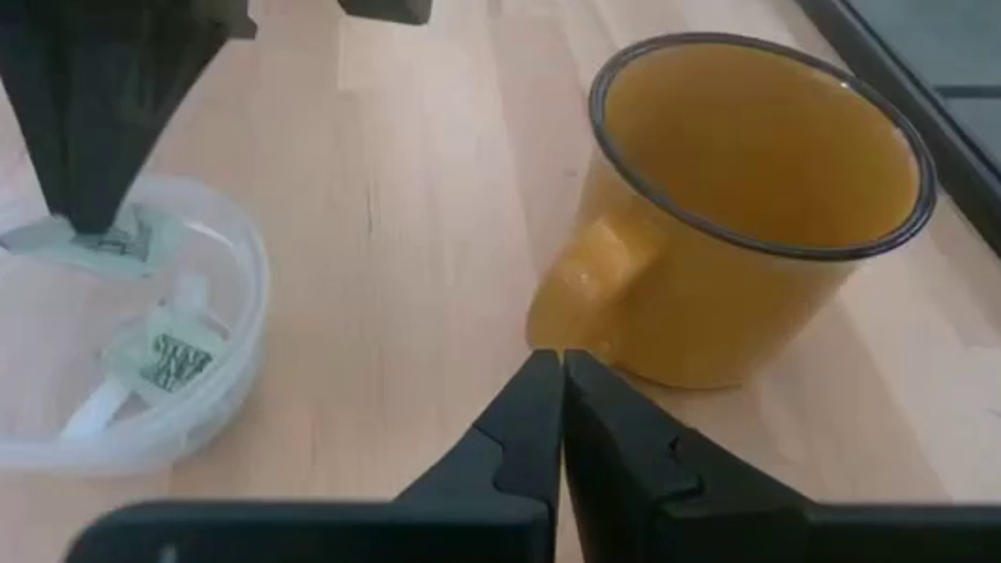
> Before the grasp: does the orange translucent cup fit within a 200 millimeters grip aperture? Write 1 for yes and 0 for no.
1
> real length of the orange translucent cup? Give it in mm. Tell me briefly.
Roughly 134 millimeters at its longest.
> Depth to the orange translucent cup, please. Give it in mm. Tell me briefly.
The orange translucent cup sits about 263 millimeters away.
